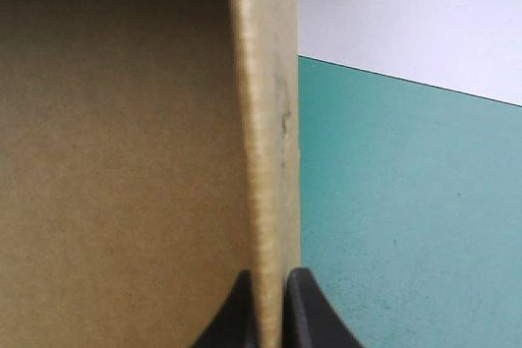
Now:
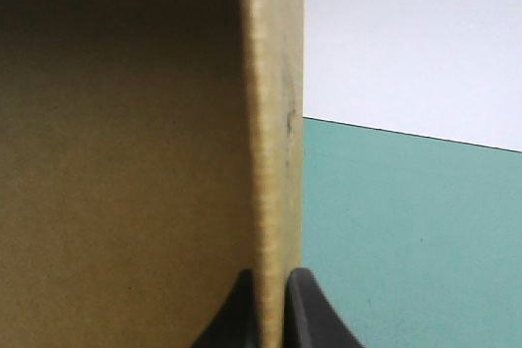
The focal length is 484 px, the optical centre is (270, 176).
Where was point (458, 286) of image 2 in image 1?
[480, 238]
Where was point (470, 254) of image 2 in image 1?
[500, 211]
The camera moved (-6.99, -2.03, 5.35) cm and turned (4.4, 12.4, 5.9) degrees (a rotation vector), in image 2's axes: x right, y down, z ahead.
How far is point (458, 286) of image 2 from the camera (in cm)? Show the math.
In image 1: (480, 238)
Lens distortion: small
Corrected for the turn = (480, 238) rotated by (-4.4, -12.4, -5.9) degrees = (373, 255)
Shift in x = 373 - 458 = -85 px
Pixels from centre = 373 - 270 = 103 px
Depth = (focal length * move right - pixels from centre * move ahead) / shift = (484 * (-6.99) - 103 * 5.35) / (-85) = (-3383.16 - 551.05) / (-85) = -3934.21 / (-85) = 46.3 cm
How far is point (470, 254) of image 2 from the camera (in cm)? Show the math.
In image 1: (500, 211)
Lens distortion: small
Corrected for the turn = (500, 211) rotated by (-4.4, -12.4, -5.9) degrees = (387, 228)
Shift in x = 387 - 470 = -83 px
Pixels from centre = 387 - 270 = 117 px
Depth = (focal length * move right - pixels from centre * move ahead) / shift = (484 * (-6.99) - 117 * 5.35) / (-83) = (-3383.16 - 625.95) / (-83) = -4009.11 / (-83) = 48.3 cm
